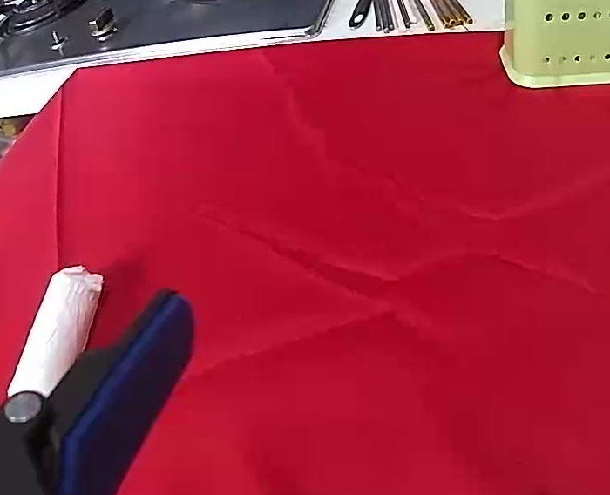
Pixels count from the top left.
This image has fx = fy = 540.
Question: Depth estimate for the surface at (405, 320), please.
[1] 0.157 meters [2] 0.045 meters [3] 0.294 meters [4] 0.084 meters
Answer: 3

Question: How much farther away does the surface at (410, 146) sit than the surface at (298, 308)?
[1] 0.034 meters [2] 0.052 meters [3] 0.079 meters
Answer: 3

Question: What is the direct line distance between the surface at (298, 308) and the surface at (405, 320)?
[1] 0.063 meters [2] 0.126 meters
Answer: 1

Question: Please tell me the depth of the surface at (255, 220) as seen from the camera.
[1] 0.373 meters [2] 0.189 meters [3] 1.456 meters [4] 0.737 meters
Answer: 1

Question: What's the camera's distance to the surface at (119, 208)?
[1] 0.410 meters [2] 0.292 meters
Answer: 1

Question: Between the surface at (410, 146) and the surface at (98, 379), what's the distance?
[1] 0.342 meters [2] 0.205 meters
Answer: 1

